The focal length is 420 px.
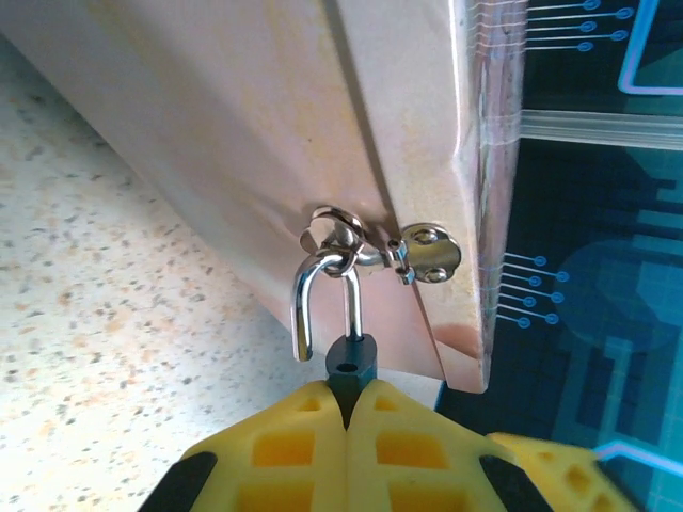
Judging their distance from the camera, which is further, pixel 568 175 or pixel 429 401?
pixel 568 175

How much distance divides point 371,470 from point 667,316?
0.742 meters

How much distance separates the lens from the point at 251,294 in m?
0.201

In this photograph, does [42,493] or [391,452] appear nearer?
[391,452]

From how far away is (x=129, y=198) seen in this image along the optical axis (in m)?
0.136

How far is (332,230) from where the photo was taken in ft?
0.292

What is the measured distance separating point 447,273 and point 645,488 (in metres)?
0.695

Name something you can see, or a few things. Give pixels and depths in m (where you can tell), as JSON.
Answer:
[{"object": "padlock", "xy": [352, 361], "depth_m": 0.090}, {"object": "silver shackle", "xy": [306, 304]}]

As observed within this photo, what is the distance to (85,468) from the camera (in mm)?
143

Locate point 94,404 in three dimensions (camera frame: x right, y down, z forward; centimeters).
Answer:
(-8.5, 5.1, 14.1)

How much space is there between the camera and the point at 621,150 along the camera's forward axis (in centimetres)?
70.9

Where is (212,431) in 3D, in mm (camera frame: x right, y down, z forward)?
(-62, 85, 198)

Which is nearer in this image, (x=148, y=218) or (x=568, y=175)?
(x=148, y=218)

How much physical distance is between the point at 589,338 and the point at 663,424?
14.2 cm

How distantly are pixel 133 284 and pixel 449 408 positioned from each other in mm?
655

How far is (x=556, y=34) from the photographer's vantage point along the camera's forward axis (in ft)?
1.938

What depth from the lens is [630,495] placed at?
0.165 metres

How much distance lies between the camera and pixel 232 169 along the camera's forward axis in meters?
0.086
